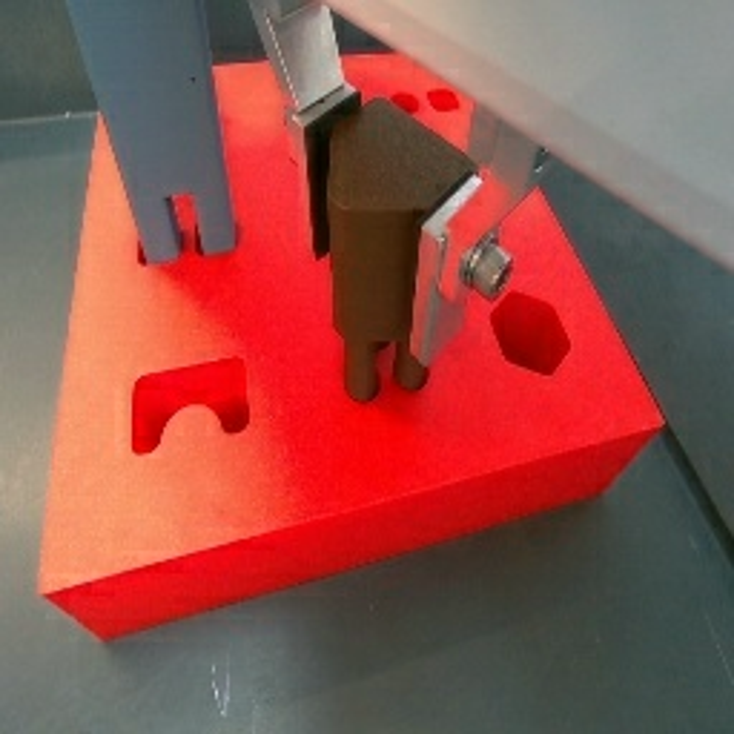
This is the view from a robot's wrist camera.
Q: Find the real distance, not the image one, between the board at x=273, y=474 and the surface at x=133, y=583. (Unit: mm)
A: 53 millimeters.
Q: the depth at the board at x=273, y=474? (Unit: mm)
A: 159 millimeters.
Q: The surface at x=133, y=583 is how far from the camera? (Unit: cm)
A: 14.7 centimeters.
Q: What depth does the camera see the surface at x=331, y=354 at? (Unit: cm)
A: 18.6 centimeters.
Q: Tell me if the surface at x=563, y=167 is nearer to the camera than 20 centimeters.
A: No.
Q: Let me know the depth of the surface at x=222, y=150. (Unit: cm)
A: 17.9 centimeters.
